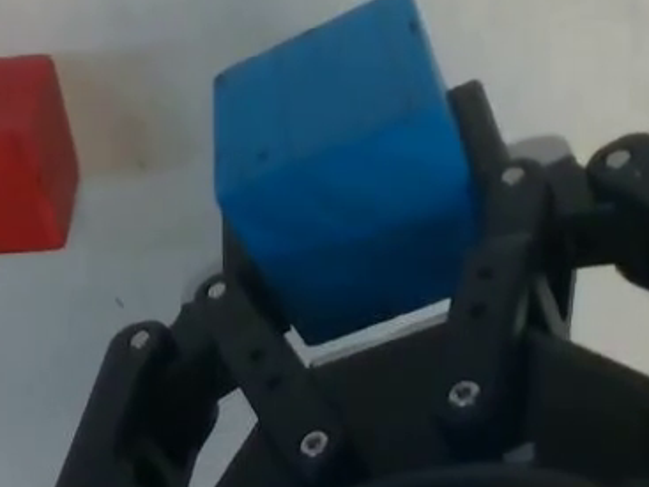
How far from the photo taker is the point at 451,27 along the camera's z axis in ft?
1.246

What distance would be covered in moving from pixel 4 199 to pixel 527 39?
186mm

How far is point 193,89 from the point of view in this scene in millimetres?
389

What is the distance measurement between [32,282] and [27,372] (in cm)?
5.4

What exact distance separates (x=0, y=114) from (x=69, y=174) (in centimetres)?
4.6

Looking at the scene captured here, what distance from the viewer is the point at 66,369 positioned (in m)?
0.471

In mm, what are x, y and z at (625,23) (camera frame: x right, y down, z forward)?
(100, -73, 382)

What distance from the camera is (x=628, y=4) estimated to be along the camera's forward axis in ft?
1.241

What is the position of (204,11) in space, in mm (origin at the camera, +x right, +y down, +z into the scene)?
(-41, -78, 371)

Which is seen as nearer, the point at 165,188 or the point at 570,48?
the point at 570,48

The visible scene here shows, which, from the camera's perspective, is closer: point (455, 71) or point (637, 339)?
point (455, 71)

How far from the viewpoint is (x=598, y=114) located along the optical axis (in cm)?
40.4

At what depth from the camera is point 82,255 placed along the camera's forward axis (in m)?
0.432

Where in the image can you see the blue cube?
(347, 162)

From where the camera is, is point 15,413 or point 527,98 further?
point 15,413

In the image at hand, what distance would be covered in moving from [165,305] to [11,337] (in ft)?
0.232

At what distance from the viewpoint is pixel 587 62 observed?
1.281ft

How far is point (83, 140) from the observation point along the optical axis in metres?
0.399
